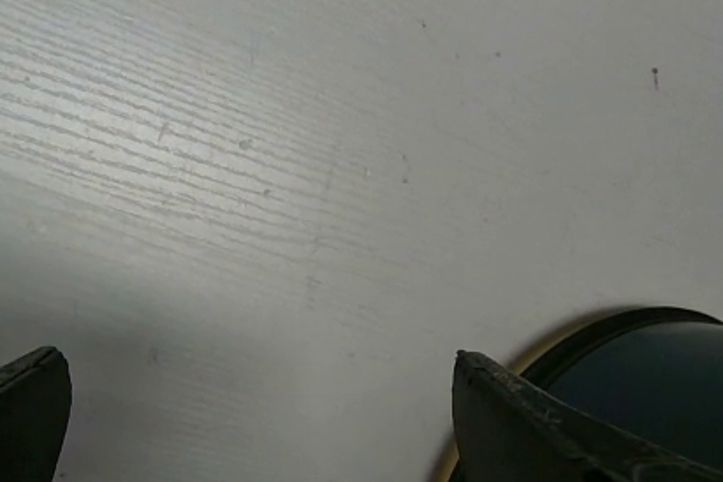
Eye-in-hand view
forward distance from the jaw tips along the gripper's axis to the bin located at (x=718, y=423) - 2.8 cm
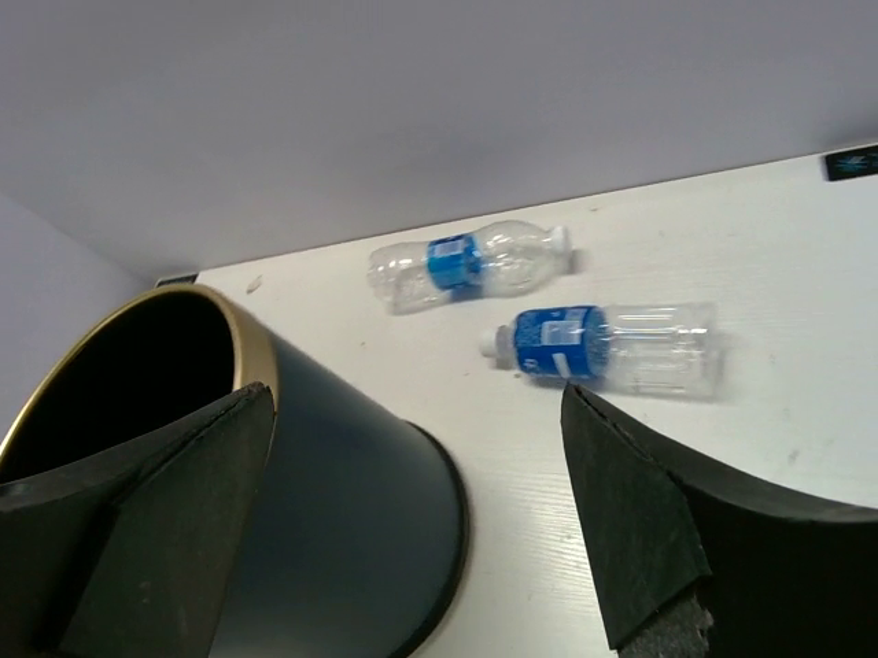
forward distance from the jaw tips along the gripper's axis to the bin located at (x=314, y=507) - 3.6 cm
